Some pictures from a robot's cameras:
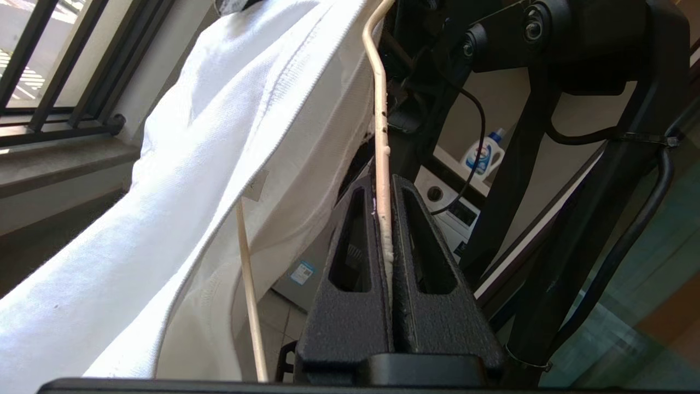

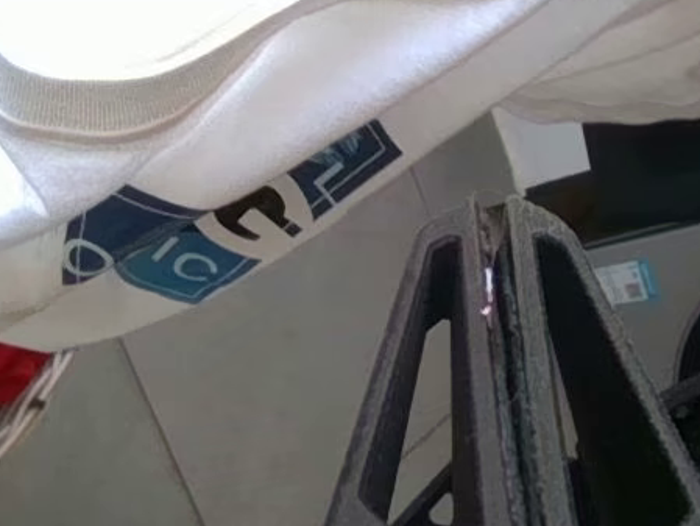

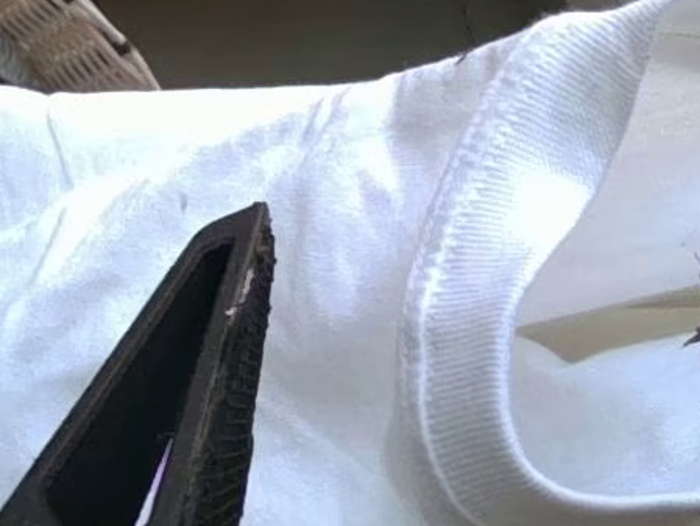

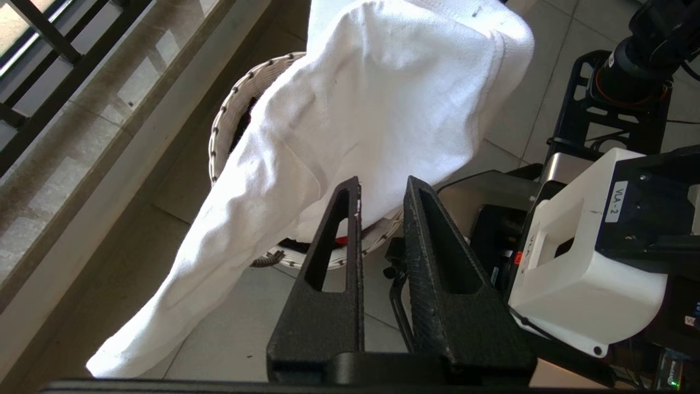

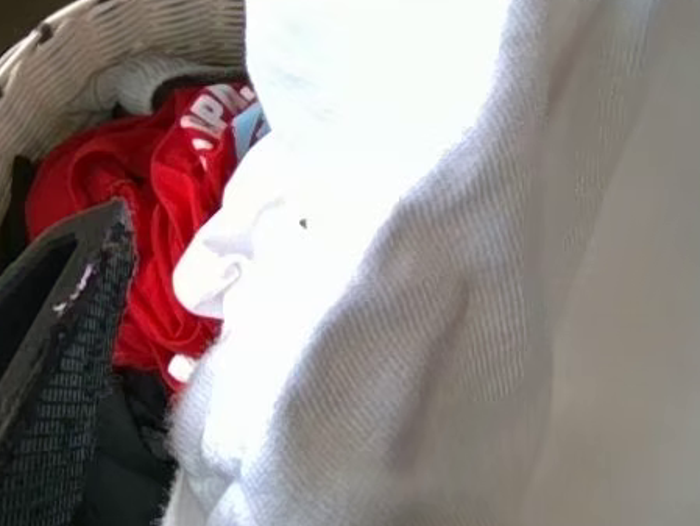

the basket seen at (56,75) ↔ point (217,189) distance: 4.7 inches.
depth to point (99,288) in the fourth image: 31.9 inches.
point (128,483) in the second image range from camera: 41.1 inches.
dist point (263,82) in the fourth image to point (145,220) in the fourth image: 18.6 inches.
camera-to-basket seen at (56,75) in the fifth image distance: 22.4 inches.
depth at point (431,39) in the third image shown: 54.4 inches.
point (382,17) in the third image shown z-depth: 52.5 inches.
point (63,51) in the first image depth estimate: 32.4 inches.
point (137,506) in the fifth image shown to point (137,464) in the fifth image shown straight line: 0.8 inches.
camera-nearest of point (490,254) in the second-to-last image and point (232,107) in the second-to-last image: Point (232,107) in the second-to-last image.
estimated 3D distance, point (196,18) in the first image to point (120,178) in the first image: 23.4 inches.
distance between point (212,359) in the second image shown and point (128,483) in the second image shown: 7.1 inches.
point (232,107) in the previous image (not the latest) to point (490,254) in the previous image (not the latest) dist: 22.4 inches.
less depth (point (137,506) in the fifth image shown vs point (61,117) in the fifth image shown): Point (137,506) in the fifth image shown.
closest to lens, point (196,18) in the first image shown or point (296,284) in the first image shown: Point (196,18) in the first image shown.
